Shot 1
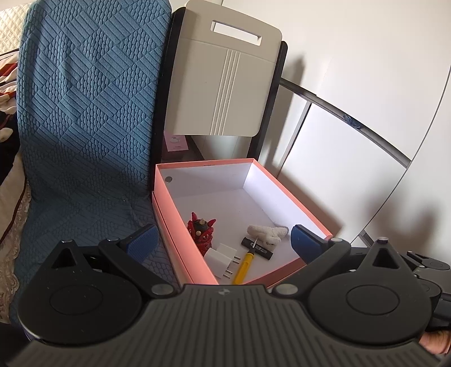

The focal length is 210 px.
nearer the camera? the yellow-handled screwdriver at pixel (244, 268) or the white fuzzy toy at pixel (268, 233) yellow-handled screwdriver
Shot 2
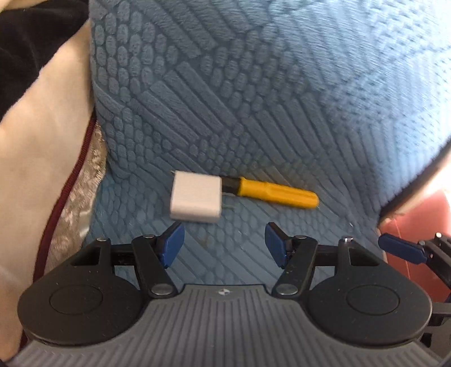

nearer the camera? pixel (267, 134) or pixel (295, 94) pixel (295, 94)
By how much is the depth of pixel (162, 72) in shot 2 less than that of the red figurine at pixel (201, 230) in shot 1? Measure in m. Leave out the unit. 0.286
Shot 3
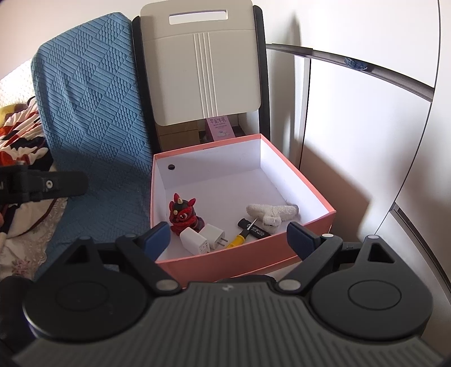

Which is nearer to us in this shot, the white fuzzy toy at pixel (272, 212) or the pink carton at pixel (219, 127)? white fuzzy toy
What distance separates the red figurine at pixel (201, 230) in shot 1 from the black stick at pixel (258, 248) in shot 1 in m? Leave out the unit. 0.166
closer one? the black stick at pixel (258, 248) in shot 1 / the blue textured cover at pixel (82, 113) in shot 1 blue textured cover
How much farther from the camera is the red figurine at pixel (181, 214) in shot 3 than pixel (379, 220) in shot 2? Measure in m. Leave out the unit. 0.158
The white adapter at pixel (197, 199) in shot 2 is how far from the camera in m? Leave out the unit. 0.178
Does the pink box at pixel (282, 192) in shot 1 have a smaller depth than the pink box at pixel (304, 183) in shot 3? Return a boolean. False
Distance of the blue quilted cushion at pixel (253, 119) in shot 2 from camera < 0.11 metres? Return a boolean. False
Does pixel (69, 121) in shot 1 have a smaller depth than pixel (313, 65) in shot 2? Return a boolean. False
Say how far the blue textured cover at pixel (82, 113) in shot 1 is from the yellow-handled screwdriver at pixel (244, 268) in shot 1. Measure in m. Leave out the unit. 0.494
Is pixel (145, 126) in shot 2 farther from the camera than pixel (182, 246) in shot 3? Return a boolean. False
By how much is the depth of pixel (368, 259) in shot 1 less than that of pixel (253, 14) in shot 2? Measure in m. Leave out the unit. 0.026
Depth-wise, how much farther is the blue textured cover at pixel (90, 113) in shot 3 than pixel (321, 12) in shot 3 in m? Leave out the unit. 0.092
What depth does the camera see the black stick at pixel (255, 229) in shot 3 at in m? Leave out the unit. 0.432
